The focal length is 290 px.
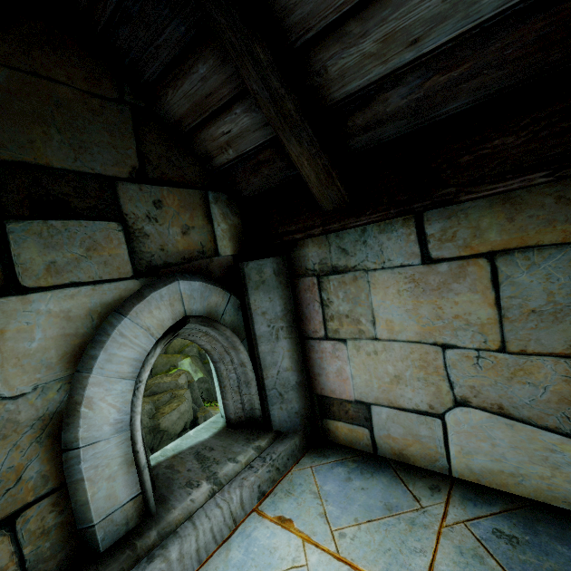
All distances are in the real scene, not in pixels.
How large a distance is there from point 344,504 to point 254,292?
132cm

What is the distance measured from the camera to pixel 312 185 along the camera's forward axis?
164 centimetres

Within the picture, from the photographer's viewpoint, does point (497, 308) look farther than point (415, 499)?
No

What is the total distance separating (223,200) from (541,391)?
6.90 ft

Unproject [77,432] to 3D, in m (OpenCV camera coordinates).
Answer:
(-0.92, 0.65, 1.28)

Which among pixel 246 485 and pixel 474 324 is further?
pixel 246 485

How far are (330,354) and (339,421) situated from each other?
492 mm

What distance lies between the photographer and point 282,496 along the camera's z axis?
5.54 feet

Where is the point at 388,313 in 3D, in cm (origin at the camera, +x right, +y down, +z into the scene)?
(60, 16, 171)

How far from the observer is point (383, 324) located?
1738 millimetres

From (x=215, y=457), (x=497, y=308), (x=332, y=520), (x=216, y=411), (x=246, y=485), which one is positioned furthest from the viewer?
(x=216, y=411)

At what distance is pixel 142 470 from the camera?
1438 millimetres

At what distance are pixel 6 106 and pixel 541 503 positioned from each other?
3005 millimetres

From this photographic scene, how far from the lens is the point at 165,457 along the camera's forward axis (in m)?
1.95

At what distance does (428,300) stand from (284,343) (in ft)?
3.15

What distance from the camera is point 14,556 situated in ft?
3.68

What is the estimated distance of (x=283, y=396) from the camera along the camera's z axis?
2040 millimetres

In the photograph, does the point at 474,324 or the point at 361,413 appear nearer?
the point at 474,324

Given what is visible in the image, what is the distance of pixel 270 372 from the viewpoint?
6.64 feet

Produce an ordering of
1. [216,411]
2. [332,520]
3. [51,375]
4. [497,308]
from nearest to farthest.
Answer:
[51,375]
[497,308]
[332,520]
[216,411]

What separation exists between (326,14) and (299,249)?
47.3 inches

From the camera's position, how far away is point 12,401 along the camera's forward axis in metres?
1.16

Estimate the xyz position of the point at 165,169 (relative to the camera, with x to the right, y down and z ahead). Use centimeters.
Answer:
(-73, -70, 177)
